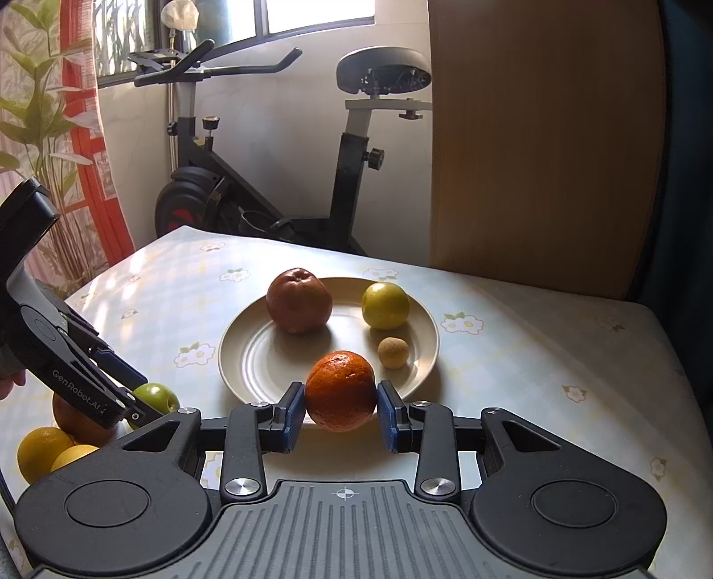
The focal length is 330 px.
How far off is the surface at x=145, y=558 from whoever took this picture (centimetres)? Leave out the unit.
3
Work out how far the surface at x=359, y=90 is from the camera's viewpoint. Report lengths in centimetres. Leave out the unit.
61
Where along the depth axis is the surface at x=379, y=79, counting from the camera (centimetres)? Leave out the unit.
56
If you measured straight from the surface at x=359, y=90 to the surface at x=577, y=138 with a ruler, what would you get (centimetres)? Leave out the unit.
49
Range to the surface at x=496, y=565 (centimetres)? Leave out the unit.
4
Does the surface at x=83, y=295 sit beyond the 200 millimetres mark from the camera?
Yes.
